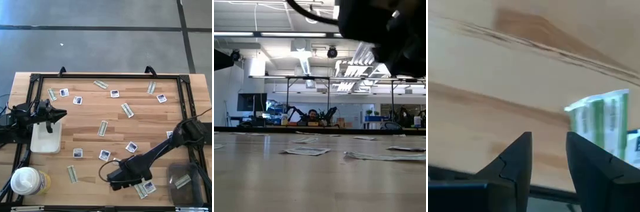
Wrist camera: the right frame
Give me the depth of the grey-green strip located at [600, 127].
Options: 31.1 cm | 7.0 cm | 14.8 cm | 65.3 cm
14.8 cm
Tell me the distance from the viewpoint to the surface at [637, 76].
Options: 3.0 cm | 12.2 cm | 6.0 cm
12.2 cm
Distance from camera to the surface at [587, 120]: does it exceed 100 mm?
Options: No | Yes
Yes
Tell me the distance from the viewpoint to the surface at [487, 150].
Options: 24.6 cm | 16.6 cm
16.6 cm
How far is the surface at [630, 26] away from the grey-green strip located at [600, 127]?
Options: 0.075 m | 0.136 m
0.075 m
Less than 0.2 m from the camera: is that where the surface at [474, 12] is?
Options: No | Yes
Yes
